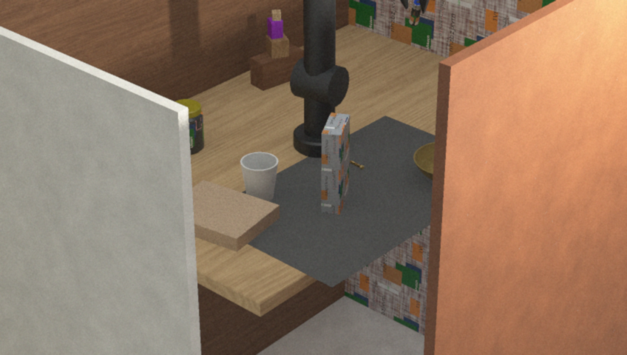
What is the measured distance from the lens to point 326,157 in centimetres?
244.0

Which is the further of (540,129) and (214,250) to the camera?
(214,250)

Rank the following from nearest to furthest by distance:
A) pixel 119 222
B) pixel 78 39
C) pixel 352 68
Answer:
1. pixel 119 222
2. pixel 78 39
3. pixel 352 68

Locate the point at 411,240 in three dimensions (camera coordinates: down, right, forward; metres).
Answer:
(0.166, 0.257, 3.435)

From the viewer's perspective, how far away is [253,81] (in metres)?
2.977

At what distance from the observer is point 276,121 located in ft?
9.287

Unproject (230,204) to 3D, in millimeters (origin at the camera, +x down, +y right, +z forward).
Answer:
(51, -157, 2472)

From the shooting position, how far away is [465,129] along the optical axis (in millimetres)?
1824

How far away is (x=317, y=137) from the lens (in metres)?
2.688

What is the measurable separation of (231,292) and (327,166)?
322mm

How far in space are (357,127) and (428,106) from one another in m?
0.190

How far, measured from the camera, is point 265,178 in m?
2.498

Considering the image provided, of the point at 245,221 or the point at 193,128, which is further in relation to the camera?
the point at 193,128

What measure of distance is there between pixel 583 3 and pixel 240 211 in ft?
2.616

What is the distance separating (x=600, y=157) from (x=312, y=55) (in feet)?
2.177

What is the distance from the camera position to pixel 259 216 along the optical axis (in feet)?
7.991

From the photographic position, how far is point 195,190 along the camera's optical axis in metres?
2.518
